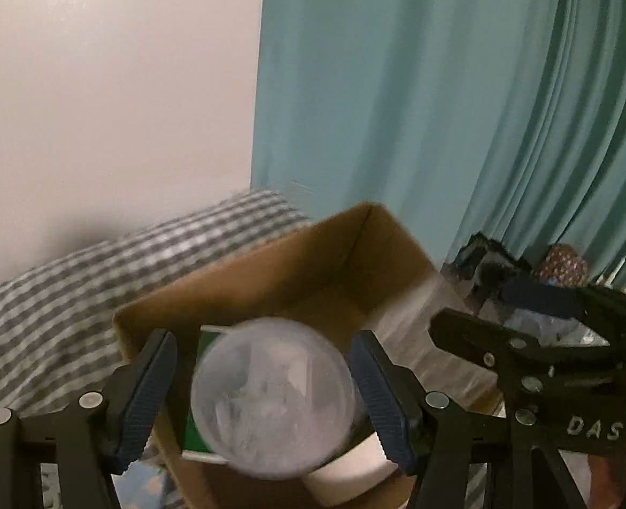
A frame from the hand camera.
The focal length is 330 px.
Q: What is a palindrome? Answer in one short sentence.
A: A palindrome is a word or phrase that reads the same forwards and backwards, such as "level".
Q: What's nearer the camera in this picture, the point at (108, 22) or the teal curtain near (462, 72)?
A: point at (108, 22)
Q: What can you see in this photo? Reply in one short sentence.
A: I can see a cardboard box with a round translucent container and other items in it, a checked cloth, a curtain, a pale wall and dark gripper fingers.
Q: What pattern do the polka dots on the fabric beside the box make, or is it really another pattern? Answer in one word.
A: Checked
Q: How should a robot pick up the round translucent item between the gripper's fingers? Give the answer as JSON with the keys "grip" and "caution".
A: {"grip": "Close the fingers gently on opposite sides, then lift straight up", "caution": "Avoid squeezing hard, as it may be thin plastic and could have something inside"}
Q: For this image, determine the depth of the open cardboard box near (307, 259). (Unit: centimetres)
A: 28.9
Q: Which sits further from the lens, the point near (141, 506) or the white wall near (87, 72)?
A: white wall
